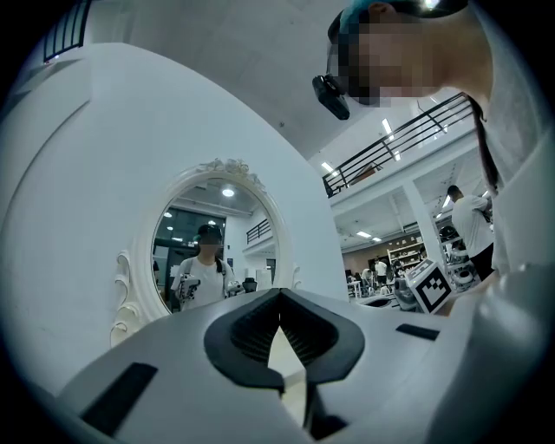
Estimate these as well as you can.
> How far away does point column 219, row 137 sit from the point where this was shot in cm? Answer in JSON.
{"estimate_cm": 55.6}
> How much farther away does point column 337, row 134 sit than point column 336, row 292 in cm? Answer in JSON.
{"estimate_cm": 301.8}
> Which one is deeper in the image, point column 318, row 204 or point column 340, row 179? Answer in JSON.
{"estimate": "point column 340, row 179"}
